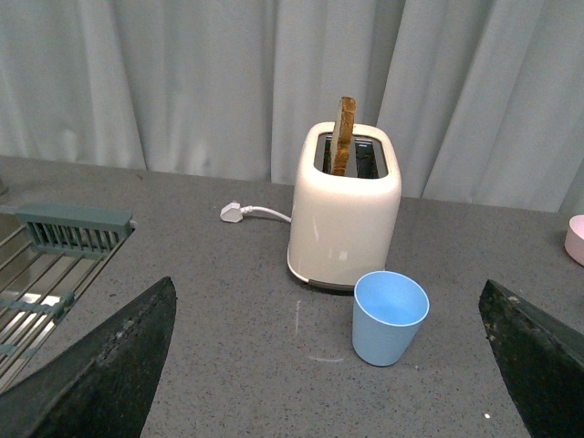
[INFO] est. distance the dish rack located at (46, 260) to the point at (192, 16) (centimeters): 47.5
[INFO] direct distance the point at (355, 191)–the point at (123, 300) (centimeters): 32.2
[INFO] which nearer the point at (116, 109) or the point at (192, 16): point at (192, 16)
